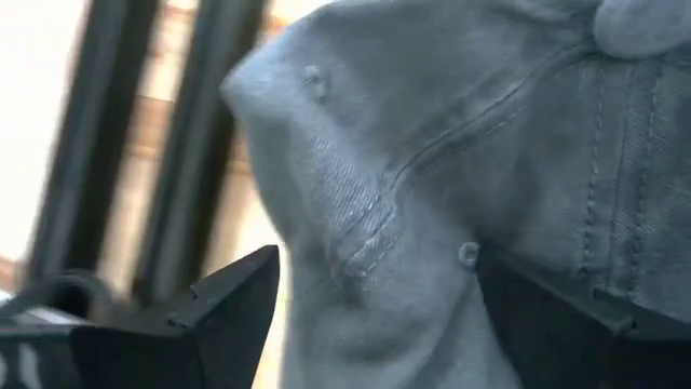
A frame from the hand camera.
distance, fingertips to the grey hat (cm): 5
